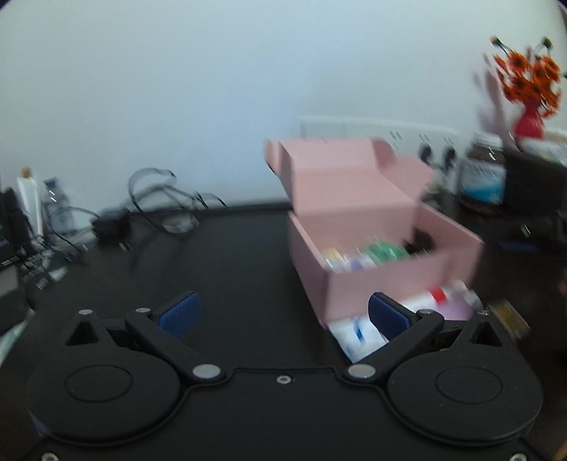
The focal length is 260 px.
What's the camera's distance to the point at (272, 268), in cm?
29.9 cm
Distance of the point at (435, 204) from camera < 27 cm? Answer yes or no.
No
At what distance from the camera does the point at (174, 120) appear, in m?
0.457 m
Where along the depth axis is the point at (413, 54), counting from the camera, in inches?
18.4 in
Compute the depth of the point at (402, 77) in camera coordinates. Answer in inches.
19.2 in
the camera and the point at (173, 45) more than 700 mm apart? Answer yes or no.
No
